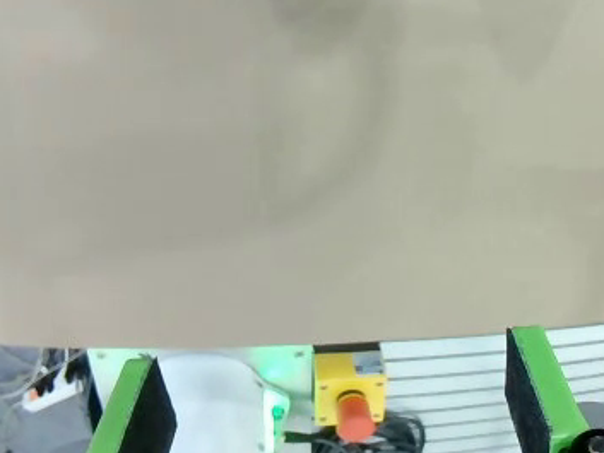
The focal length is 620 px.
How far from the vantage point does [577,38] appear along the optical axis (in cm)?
36.4

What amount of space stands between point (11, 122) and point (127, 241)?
0.115 meters

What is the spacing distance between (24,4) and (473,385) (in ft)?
2.049

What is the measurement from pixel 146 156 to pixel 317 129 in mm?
111

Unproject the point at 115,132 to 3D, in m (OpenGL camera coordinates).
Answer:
(-0.119, 0.058, -0.379)

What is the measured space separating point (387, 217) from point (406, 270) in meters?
0.049

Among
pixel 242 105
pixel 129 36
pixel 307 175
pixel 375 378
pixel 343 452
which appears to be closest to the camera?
pixel 129 36

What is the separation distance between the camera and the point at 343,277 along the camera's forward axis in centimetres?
45.0

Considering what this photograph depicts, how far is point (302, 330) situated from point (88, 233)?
17.6cm

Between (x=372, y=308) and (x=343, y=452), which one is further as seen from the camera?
(x=343, y=452)

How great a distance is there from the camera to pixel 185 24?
346 mm

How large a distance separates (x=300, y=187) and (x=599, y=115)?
0.215 m

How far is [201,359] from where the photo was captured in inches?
25.15

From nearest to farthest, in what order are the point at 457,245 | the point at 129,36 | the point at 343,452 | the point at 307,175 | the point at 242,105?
the point at 129,36 → the point at 242,105 → the point at 307,175 → the point at 457,245 → the point at 343,452

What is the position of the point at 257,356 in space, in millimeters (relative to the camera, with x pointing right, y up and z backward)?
(-48, -138, -651)

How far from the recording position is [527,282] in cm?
46.6

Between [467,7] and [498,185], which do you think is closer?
[467,7]

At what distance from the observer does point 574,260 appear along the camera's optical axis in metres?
0.459

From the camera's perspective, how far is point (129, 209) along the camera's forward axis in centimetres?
40.8

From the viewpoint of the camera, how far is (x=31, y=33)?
34.1cm

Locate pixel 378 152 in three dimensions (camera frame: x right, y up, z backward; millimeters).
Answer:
(50, 48, -399)

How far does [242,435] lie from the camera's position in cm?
59.0

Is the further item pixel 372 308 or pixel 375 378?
pixel 375 378
